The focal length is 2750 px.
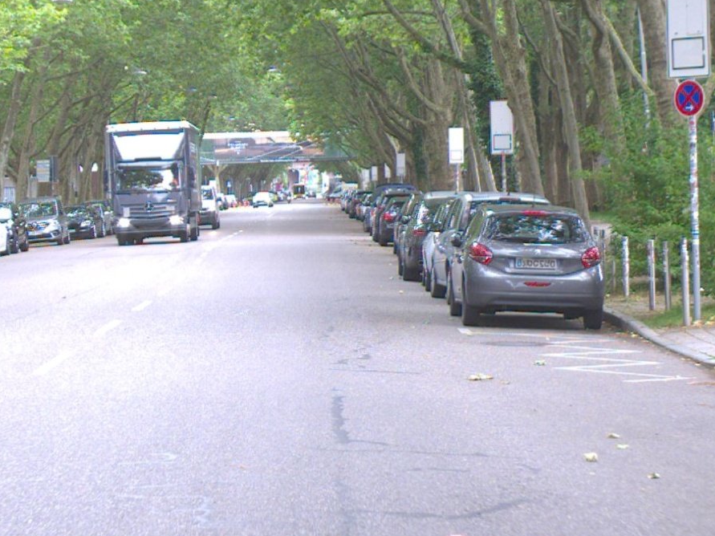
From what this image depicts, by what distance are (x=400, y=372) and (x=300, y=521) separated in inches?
429

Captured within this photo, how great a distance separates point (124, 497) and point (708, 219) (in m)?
25.2

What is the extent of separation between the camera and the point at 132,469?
1587cm

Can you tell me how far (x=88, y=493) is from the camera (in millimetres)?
14436

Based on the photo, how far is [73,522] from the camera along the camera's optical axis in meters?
13.1

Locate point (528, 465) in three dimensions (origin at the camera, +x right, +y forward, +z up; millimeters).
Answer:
(991, 16080, -1141)

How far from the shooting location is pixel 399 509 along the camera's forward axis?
13.7 meters

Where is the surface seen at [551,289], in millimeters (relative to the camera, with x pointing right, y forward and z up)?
(2289, 32606, -251)

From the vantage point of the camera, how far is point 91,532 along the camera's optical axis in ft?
41.9

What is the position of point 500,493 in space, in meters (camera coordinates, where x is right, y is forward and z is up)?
(0.75, 14.54, -1.18)

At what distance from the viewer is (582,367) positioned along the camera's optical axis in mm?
25337

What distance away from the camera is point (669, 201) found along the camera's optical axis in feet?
126

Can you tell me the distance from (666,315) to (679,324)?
1262mm

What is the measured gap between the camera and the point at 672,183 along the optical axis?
3866cm

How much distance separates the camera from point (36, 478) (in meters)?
15.3
